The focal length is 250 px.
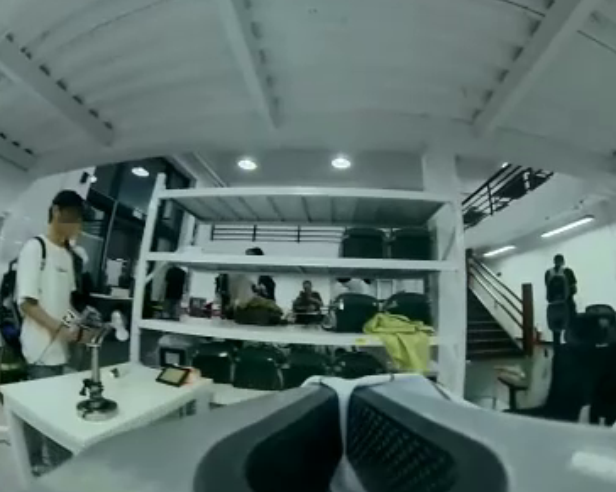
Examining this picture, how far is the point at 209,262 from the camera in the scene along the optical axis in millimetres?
1477

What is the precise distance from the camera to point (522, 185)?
366.4 centimetres

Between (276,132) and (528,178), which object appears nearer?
(276,132)

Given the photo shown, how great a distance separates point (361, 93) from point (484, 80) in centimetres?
96.8

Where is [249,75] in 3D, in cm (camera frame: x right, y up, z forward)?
(-41.1, 115.3, 154.2)

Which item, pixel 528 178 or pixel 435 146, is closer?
pixel 435 146

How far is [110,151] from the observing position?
2391 millimetres

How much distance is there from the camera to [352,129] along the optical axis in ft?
6.799

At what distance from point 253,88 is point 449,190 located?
5.489ft

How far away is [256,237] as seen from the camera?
7180 millimetres

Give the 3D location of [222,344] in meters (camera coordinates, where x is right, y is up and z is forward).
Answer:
(-0.558, -0.628, 1.554)

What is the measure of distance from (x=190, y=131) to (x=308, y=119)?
1.146m

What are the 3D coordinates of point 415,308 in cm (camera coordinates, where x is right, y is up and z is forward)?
(62.1, -36.6, 137.2)

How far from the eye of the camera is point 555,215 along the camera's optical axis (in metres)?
3.323

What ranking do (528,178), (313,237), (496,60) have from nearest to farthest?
1. (496,60)
2. (528,178)
3. (313,237)

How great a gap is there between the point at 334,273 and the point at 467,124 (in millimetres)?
1855

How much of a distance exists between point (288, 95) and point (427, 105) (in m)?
1.163

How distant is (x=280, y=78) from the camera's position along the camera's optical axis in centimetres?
177.4

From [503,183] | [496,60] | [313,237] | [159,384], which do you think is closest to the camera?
[159,384]

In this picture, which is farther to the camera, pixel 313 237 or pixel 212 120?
pixel 313 237

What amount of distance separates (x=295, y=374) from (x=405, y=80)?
216.1cm

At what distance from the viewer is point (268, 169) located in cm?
692.3

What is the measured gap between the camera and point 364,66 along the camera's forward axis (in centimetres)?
158.5
